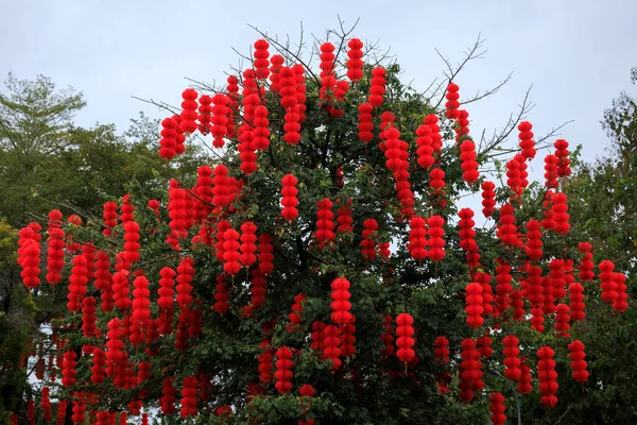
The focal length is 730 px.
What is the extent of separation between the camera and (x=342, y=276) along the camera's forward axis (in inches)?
443

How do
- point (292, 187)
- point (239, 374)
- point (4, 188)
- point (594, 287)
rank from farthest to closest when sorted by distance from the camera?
point (4, 188) > point (594, 287) > point (239, 374) > point (292, 187)

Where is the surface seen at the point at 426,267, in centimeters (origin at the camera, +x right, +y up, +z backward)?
(199, -101, -1348)

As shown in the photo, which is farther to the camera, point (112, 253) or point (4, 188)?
point (4, 188)

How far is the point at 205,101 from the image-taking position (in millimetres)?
12711

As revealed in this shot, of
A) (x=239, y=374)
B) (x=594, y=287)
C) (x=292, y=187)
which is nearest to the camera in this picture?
(x=292, y=187)

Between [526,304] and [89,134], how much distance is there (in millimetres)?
20789

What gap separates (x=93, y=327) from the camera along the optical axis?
1350 cm

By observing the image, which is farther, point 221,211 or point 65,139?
point 65,139

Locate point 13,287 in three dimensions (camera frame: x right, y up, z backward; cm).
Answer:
(-959, -235, -2297)

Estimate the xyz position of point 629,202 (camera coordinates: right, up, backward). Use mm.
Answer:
(7042, 229, -16578)

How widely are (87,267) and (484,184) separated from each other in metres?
7.06

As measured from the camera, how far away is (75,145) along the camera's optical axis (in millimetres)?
30359

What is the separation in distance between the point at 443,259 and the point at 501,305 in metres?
1.32

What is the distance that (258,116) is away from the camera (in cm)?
1146

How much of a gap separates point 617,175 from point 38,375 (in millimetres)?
19296

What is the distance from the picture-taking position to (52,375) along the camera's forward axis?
76.9 feet

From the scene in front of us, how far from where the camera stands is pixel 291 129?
38.8 ft

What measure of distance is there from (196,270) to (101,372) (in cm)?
277

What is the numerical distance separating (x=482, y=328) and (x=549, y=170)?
3.08m

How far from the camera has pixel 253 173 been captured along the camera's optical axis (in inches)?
485

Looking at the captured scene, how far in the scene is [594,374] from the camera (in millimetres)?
16219

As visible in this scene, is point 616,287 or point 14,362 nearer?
point 616,287
